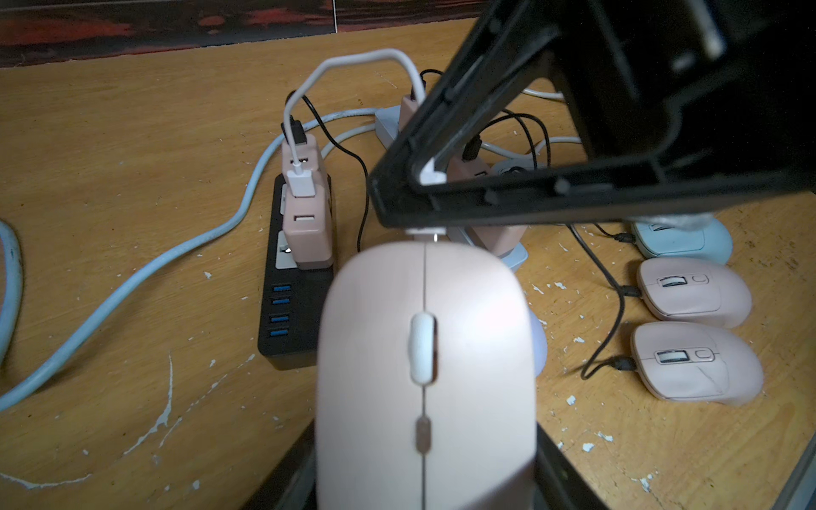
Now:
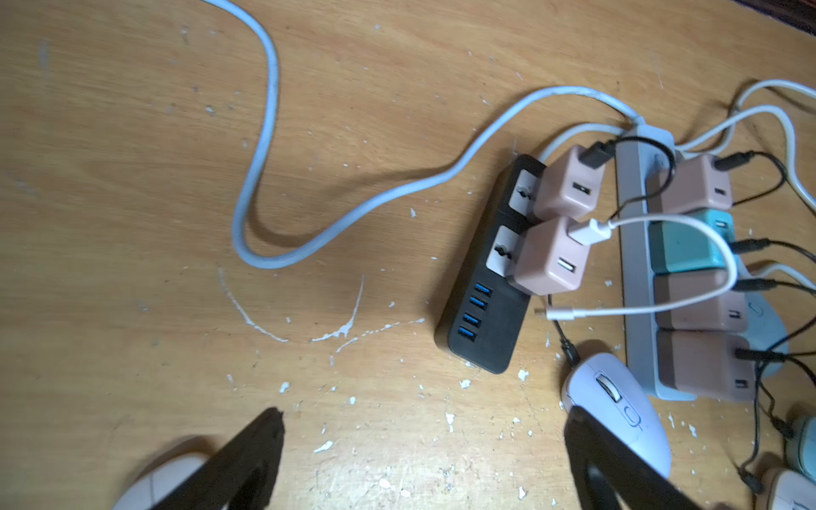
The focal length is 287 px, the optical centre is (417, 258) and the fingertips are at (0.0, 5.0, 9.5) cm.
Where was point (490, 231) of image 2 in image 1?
[270, 241]
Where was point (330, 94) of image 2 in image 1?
[85, 230]
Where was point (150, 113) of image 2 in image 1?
out of view
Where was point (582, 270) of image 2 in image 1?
[322, 214]
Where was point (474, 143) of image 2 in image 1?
[245, 193]
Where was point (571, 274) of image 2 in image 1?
[313, 222]
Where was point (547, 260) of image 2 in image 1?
[283, 224]
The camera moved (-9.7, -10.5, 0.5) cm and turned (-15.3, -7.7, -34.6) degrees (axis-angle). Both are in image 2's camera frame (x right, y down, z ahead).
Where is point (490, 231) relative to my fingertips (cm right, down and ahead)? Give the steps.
In image 1: (270, 241)
Lens distortion: small
With the camera's turn undone = (270, 241) rotated by (15.3, 7.7, 34.6) degrees = (362, 94)
Shift in y = 94 − 231 = -137 px
Pixels from centre = 94 − 258 = -164 px
Depth = (focal length × move down − pixels from centre × move ahead) / shift = (287 × (-10.5) − (-164) × 0.5) / (-137) = (-3013.5 − (-82)) / (-137) = -2931.5 / (-137) = 21.4 cm
Right of the camera ≈ 5.4 cm
Down from the camera ≈ -1.8 cm
From the fingertips = (right, down, depth) − fingertips = (5.4, -1.8, 21.4) − (0.0, 5.0, 9.5) = (5.4, -6.8, 11.9) cm
Would closing now pinch that exact spot? no
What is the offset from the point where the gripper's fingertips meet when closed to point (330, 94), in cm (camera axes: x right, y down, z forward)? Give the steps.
In image 1: (85, 230)
Lens distortion: small
With the camera's turn undone = (85, 230) rotated by (15.3, 7.7, 34.6) degrees = (216, -20)
Shift in x = 216 − 330 = -114 px
Pixels from centre = 216 − 417 = -201 px
Depth = (focal length × move right − pixels from centre × move ahead) / shift = (287 × (-9.7) − (-201) × 0.5) / (-114) = (-2783.9 − (-100.5)) / (-114) = -2683.4 / (-114) = 23.5 cm
Right of the camera ≈ -7.2 cm
Down from the camera ≈ -12.6 cm
From the fingertips = (right, down, depth) − fingertips = (-7.2, -12.6, 23.5) − (0.0, 5.0, 9.5) = (-7.2, -17.6, 14.0) cm
Would closing now pinch that exact spot? no
